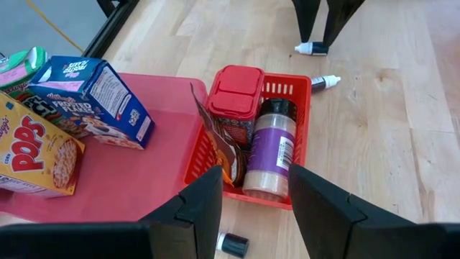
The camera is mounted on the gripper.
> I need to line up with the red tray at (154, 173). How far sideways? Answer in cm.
Left by 10.9 cm.
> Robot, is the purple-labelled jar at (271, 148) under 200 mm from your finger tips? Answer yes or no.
Yes.
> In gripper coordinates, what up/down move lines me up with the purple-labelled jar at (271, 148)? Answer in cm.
Down by 4.3 cm.
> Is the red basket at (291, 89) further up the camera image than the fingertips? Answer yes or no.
Yes.
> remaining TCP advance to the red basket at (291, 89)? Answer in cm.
Around 18.5 cm.
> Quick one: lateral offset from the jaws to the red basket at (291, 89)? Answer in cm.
Right by 6.1 cm.
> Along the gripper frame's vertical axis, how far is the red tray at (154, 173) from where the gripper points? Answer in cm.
Down by 9.6 cm.
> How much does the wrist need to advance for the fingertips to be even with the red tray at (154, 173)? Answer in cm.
Around 16.4 cm.
